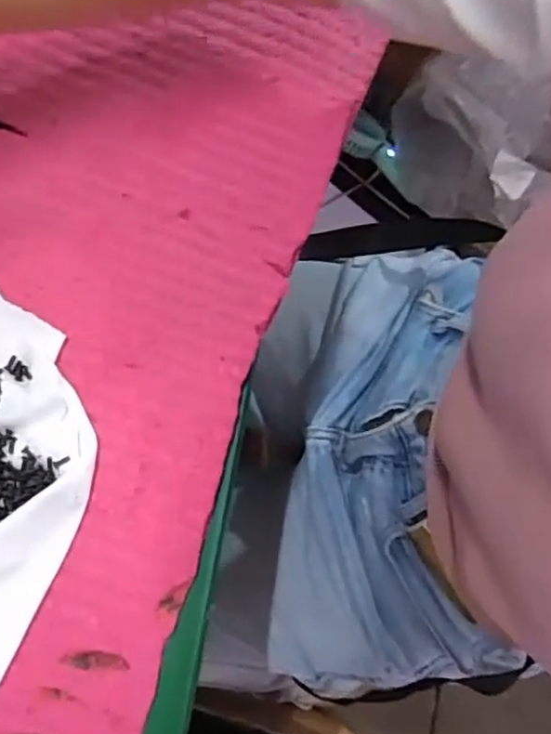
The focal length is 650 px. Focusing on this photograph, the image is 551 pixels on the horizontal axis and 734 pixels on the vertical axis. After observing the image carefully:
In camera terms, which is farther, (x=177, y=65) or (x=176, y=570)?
(x=177, y=65)

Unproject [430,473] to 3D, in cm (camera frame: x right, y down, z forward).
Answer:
(9.5, 6.8, 41.4)

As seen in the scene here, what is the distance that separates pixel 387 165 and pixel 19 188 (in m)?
0.810

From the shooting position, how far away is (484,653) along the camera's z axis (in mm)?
450

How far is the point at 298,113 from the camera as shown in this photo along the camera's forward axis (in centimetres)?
35.4

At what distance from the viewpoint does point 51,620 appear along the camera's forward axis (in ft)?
0.890

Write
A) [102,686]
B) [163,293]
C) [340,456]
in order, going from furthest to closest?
[340,456], [163,293], [102,686]

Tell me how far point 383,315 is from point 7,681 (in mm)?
371

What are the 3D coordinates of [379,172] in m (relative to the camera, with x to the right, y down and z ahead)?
(0.154, -0.294, 1.061)

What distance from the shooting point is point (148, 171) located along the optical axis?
33.8 centimetres

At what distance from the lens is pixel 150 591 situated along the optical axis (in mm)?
283

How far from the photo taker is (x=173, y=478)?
0.971ft

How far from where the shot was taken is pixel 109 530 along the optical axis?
28.6cm

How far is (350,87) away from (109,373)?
0.654ft

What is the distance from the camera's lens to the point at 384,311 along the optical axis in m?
0.524

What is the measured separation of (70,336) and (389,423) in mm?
225

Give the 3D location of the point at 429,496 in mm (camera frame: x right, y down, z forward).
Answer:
(95, 83, 415)

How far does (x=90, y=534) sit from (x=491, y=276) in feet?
0.734

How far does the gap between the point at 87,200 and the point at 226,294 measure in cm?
8.6

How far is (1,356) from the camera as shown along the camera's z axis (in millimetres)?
300

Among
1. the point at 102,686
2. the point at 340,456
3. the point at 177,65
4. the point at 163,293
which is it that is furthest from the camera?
the point at 340,456

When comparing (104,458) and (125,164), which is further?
(125,164)

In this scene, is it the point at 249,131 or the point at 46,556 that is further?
the point at 249,131
